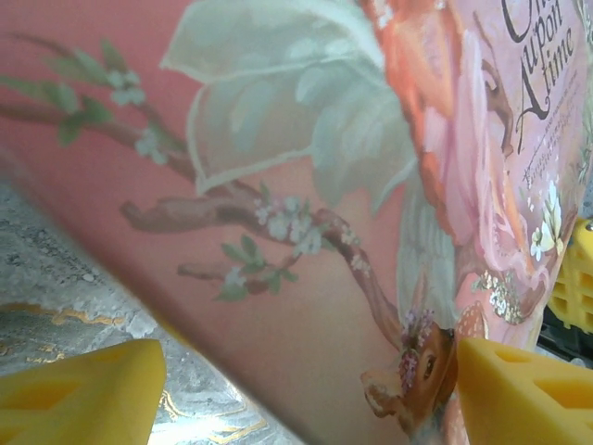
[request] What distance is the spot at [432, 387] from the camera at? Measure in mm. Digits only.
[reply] 84
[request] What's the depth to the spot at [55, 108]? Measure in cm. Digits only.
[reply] 3.8
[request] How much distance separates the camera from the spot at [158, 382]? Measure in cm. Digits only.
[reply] 9.2
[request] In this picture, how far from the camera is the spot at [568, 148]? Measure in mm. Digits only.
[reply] 148
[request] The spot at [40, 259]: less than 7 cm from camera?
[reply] no
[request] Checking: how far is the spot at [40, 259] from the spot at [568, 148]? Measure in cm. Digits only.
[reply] 19.3
